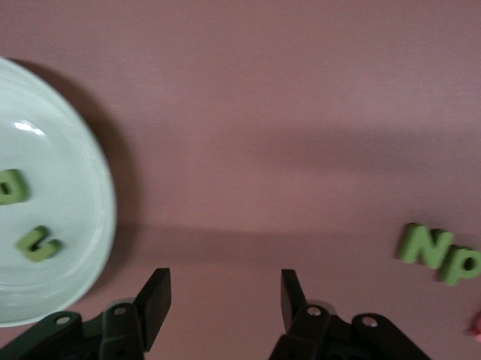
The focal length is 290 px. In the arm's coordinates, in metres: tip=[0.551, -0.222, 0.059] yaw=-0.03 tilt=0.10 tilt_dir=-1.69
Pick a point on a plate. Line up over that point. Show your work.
Plate: at (47, 142)
Going straight down, the gripper lands at: (230, 246)
Offset right in the image ≈ -0.132 m
Offset up in the image ≈ 0.084 m
Image right, in the arm's axes = (cos(yaw), sin(yaw)) = (cos(-0.03), sin(-0.03)) = (1.000, -0.030)
Image up, in the arm's axes = (-sin(yaw), cos(yaw)) = (0.030, 1.000)
Move = offset right × image right + offset up × image up = -0.132 × (1.000, -0.030) + 0.084 × (0.030, 1.000) = (-0.129, 0.088) m
New position = tip + move = (0.551, -0.222) + (-0.129, 0.088) = (0.422, -0.134) m
Length of the move = √((-0.129)² + 0.088²) = 0.156 m
Lined up already (within 0.02 m)? 0.156 ≥ 0.02, so no
